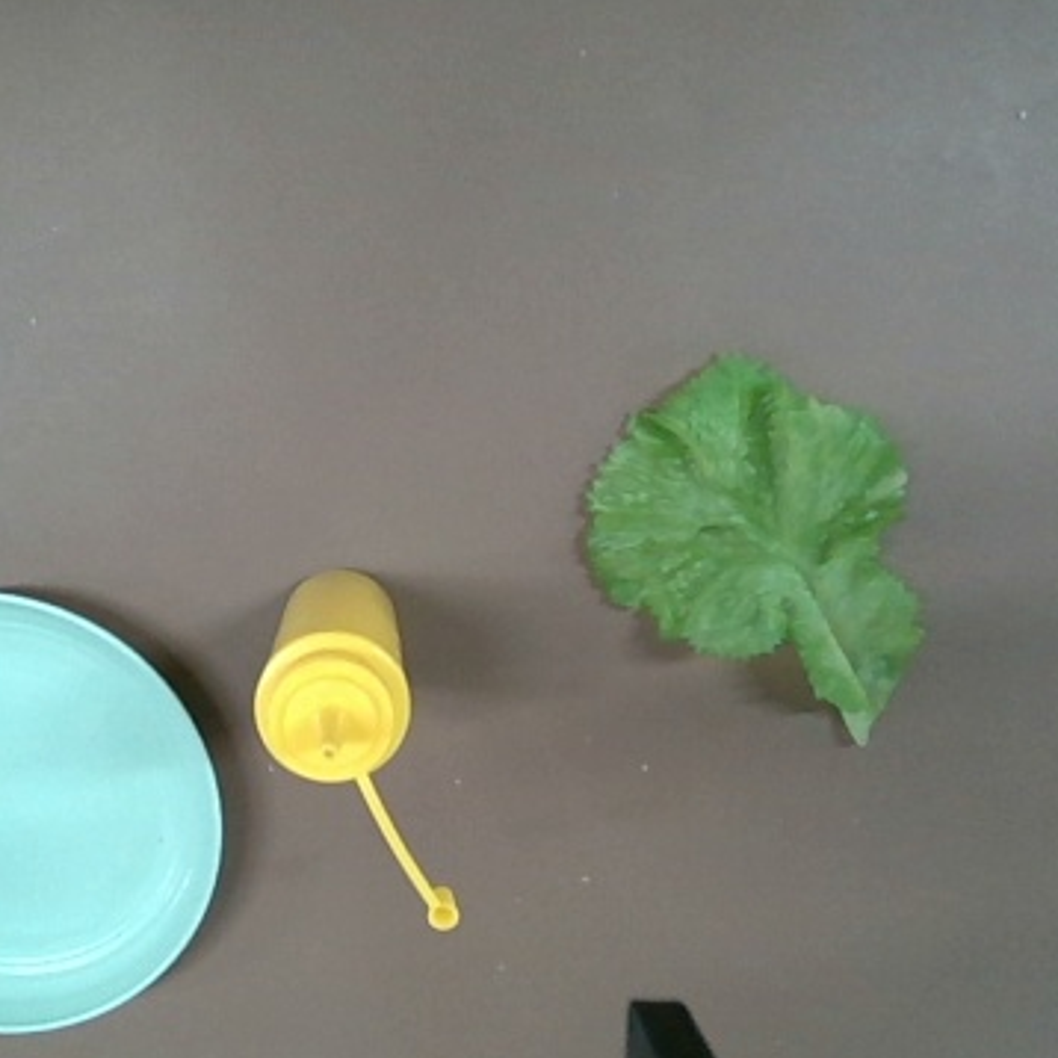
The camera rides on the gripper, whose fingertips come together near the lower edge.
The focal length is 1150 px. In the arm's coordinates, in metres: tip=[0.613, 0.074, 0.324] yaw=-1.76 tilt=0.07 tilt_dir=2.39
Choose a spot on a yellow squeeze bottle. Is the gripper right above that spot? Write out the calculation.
Yellow squeeze bottle: pixel (332, 687)
Spot straight below the gripper: (355, 710)
Error right in the image ≈ -0.006 m
Error up in the image ≈ 0.007 m
Image right, in the arm's axes = (cos(yaw), sin(yaw)) = (cos(-1.76), sin(-1.76)) = (-0.188, -0.982)
Image up, in the arm's axes = (-sin(yaw), cos(yaw)) = (0.982, -0.188)
Move = error right · image right + error up · image up = -0.006 · (-0.188, -0.982) + 0.007 · (0.982, -0.188) = (0.008, 0.005) m
Target = tip + move = (0.613, 0.074) + (0.008, 0.005) = (0.621, 0.079) m
Distance to move = √(0.008² + 0.005²) = 0.009 m
Lined up (within 0.02 m)? 0.009 < 0.02, so yes
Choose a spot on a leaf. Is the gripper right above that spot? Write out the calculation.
Leaf: pixel (746, 500)
Spot straight below the gripper: (355, 710)
Error right in the image ≈ 0.152 m
Error up in the image ≈ 0.050 m
Image right, in the arm's axes = (cos(yaw), sin(yaw)) = (cos(-1.76), sin(-1.76)) = (-0.188, -0.982)
Image up, in the arm's axes = (-sin(yaw), cos(yaw)) = (0.982, -0.188)
Move = error right · image right + error up · image up = 0.152 · (-0.188, -0.982) + 0.050 · (0.982, -0.188) = (0.021, -0.159) m
Target = tip + move = (0.613, 0.074) + (0.021, -0.159) = (0.634, -0.085) m
Distance to move = √(0.021² + (-0.159)²) = 0.160 m
Lined up (within 0.02 m)? 0.160 ≥ 0.02, so no
